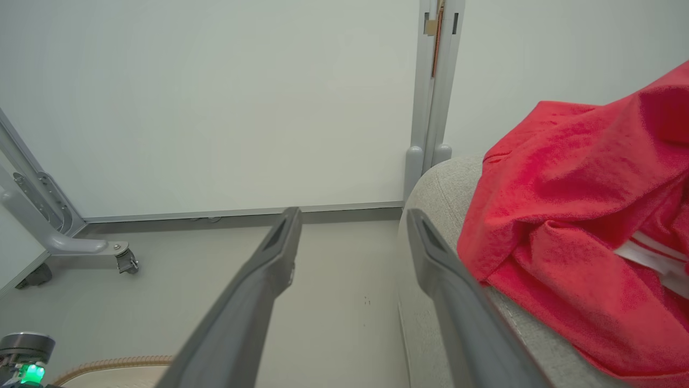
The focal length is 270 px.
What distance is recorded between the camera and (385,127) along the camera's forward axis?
23.69 inches

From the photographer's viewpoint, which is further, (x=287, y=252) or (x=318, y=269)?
(x=318, y=269)

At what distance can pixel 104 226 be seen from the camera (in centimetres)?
83.3

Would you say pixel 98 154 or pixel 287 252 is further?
pixel 98 154

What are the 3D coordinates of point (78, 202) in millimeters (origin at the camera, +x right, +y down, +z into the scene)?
(-748, 29, 713)

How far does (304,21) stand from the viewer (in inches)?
19.24

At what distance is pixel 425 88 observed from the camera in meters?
0.56

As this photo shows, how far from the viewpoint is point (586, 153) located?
162mm

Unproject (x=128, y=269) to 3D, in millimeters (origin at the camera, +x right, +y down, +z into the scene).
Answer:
(-529, 188, 632)

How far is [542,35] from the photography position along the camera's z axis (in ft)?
1.63

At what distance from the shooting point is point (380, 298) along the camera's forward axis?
556 mm

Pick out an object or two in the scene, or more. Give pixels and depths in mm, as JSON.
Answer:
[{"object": "bent grey metal leg", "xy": [81, 244], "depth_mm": 632}, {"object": "tall grey metal post", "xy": [432, 107], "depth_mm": 583}, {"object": "plain white wall", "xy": [215, 107], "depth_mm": 574}, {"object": "small wheel", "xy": [126, 263], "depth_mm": 631}, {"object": "thin grey strip", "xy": [242, 213], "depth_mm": 733}]

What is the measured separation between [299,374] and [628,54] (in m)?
0.90

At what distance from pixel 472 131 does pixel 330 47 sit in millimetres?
367

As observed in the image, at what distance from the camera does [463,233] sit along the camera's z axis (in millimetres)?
221

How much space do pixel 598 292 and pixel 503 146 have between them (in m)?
0.12

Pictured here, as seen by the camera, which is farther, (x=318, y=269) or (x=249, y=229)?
(x=249, y=229)

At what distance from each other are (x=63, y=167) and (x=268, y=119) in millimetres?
569
